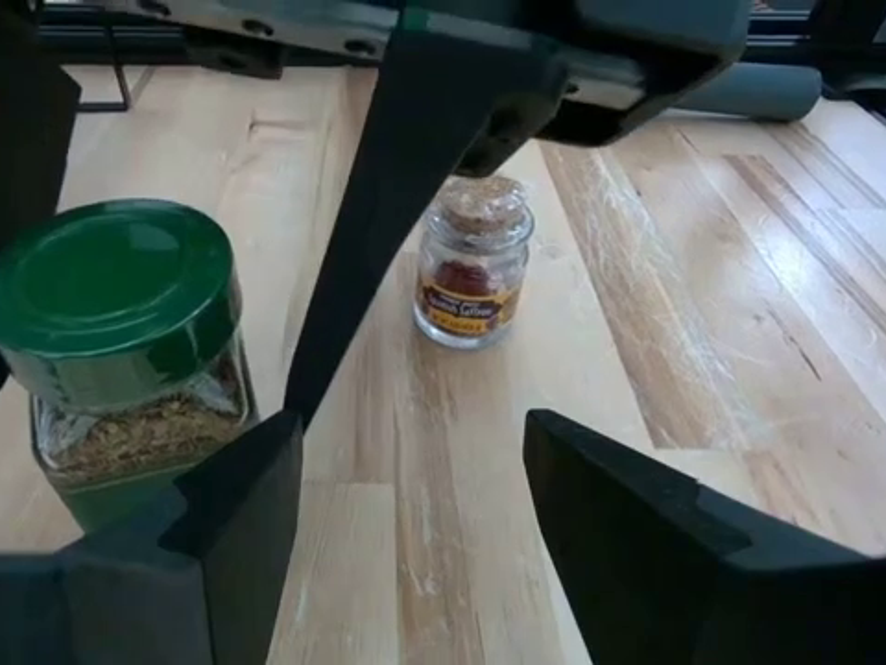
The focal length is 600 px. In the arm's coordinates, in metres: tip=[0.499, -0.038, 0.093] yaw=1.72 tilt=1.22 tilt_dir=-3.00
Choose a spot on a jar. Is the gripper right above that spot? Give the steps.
Jar: pixel (477, 220)
Going straight down, the gripper lands at: (408, 640)
Gap right in the picture ≈ 0.028 m
Gap up in the picture ≈ 0.113 m
Picture right, in the arm's axes = (cos(yaw), sin(yaw)) = (cos(1.72), sin(1.72)) = (-0.149, 0.989)
Picture up, in the arm's axes = (-sin(yaw), cos(yaw)) = (-0.989, -0.149)
Move = gap right * picture right + gap up * picture up = 0.028 * (-0.149, 0.989) + 0.113 * (-0.989, -0.149) = (-0.116, 0.011) m
Target = tip + move = (0.499, -0.038) + (-0.116, 0.011) = (0.383, -0.027) m
Length of the move = sqrt((-0.116)^2 + 0.011^2) = 0.117 m
Lined up (within 0.02 m)? 0.117 >= 0.02, so no
